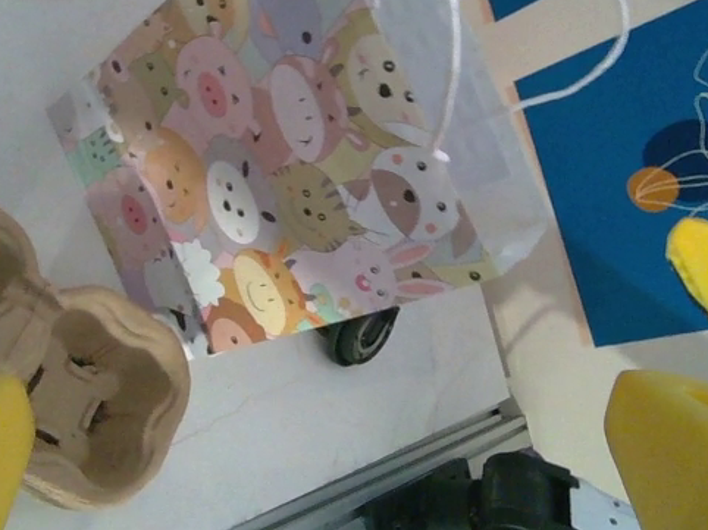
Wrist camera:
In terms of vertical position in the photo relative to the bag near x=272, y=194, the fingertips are further down.
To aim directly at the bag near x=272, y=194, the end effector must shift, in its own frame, down.
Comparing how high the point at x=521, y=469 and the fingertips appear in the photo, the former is lower.
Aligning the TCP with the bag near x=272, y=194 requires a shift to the left.
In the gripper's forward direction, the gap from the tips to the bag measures 21.6 cm.
